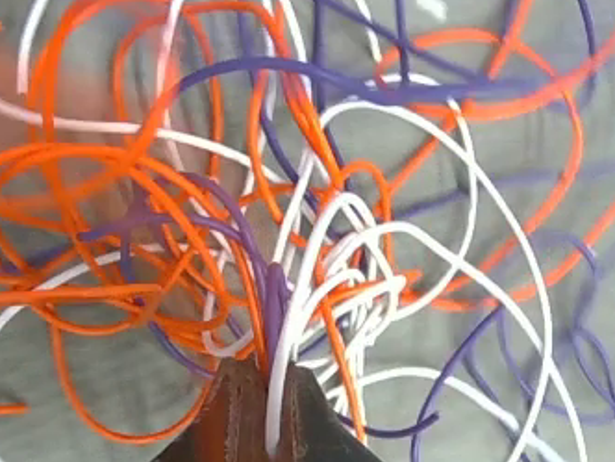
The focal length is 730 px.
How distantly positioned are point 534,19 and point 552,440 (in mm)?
137

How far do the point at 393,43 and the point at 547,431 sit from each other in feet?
0.463

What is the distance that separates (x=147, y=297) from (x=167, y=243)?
0.013 m

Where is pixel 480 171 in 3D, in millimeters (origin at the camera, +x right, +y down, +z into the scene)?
(48, -16, 204)

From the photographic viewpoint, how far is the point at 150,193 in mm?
150

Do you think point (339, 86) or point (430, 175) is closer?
point (339, 86)

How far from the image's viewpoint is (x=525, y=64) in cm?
20.7

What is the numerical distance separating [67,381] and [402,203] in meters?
0.097

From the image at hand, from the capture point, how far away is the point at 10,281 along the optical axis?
15.2 cm

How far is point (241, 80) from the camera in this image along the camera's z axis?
17.0cm

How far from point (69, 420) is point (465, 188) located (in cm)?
12.2

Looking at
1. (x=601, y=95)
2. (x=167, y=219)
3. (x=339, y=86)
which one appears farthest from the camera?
(x=601, y=95)

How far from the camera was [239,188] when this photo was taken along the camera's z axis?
173mm

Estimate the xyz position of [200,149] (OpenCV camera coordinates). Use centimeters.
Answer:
(-2.4, -1.8, 16.7)

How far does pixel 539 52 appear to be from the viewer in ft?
0.686

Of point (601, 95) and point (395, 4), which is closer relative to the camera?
point (395, 4)

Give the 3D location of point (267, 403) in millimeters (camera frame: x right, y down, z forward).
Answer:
(-7, 28, 117)

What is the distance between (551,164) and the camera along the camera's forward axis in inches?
8.64

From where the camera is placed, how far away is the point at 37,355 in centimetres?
16.0

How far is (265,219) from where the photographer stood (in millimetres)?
177

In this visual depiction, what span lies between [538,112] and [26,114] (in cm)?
13.9

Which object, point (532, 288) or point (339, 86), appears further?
point (532, 288)

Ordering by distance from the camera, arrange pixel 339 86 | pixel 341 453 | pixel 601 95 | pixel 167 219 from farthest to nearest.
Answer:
pixel 601 95
pixel 339 86
pixel 167 219
pixel 341 453
